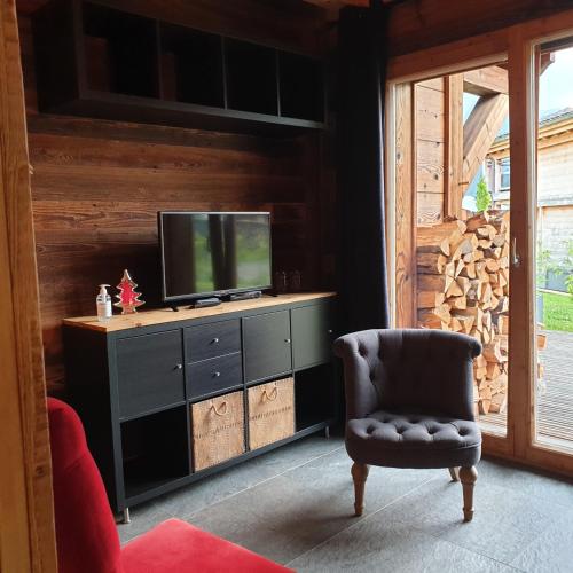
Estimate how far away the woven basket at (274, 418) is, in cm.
326.2
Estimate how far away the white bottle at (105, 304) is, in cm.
281.1
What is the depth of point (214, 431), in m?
3.00
